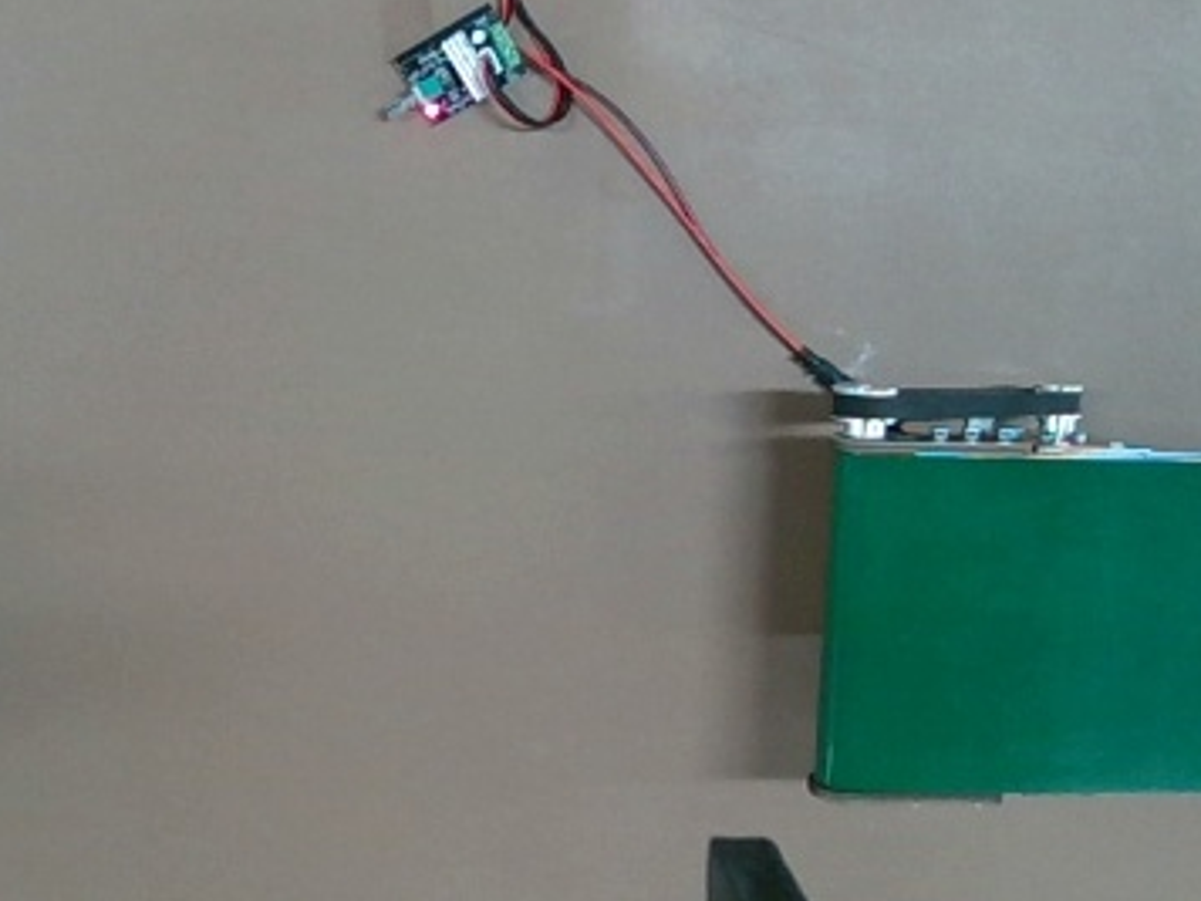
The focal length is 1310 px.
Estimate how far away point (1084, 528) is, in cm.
55.5
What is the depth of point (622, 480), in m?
0.61
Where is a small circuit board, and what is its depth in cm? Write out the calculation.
Position in the image: (473, 59)
Endpoints: (387, 111), (511, 36)
Apparent size = √((511 - 387)² + (111 - 36)²) = 145 px
Actual size ≈ 6.4 cm
Distance from the camera = focal length · actual size / apparent size = 1310 · 6.4 / 145 = 57.8 cm
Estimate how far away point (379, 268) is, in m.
0.60
